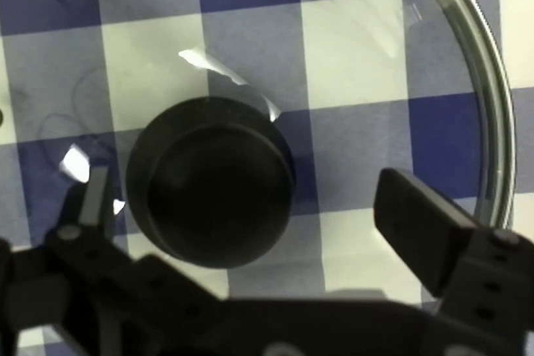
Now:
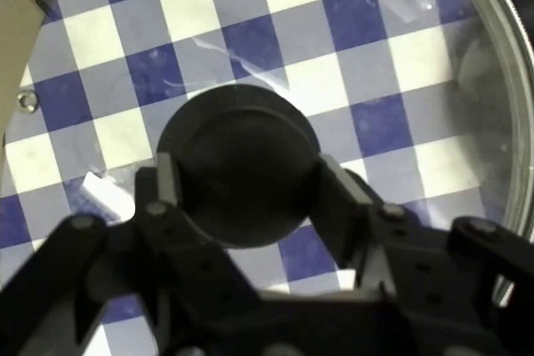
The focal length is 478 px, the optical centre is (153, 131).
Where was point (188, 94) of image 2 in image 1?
[100, 28]
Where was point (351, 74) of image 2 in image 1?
[418, 40]
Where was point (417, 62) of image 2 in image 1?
out of view
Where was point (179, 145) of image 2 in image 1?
moved
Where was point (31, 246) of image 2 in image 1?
out of view
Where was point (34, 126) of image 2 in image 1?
out of view
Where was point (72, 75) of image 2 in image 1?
out of view
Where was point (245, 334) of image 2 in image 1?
on the gripper
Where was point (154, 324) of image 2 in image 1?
on the gripper
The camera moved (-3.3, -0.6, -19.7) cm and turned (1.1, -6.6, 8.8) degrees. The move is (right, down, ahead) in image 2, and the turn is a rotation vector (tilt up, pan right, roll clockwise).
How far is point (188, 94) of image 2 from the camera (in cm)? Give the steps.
Match in image 1: (100, 28)
Lens distortion: small
With the camera's turn undone = (100, 28) rotated by (-1.1, 6.6, -8.8) degrees = (141, 43)
Parallax in y = 43 - 94 = -51 px
Pixels from centre = 43 - 131 = -88 px
Depth = (focal length * move down - pixels from centre * move ahead) / parallax = (478 * (-0.6) - (-88) * (-19.7)) / (-51) = (-286.8 - 1733.6) / (-51) = -2020.4 / (-51) = 39.6 cm
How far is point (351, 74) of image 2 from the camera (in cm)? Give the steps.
Match in image 1: (418, 40)
Lens distortion: small
With the camera's turn undone = (418, 40) rotated by (-1.1, 6.6, -8.8) degrees = (475, -3)
Parallax in x = 475 - 351 = 124 px
Pixels from centre = 475 - 153 = 322 px
Depth = (focal length * move right - pixels from centre * move ahead) / parallax = (478 * (-3.3) - 322 * (-19.7)) / 124 = (-1577.4 - (-6343.4)) / 124 = 4766 / 124 = 38.4 cm
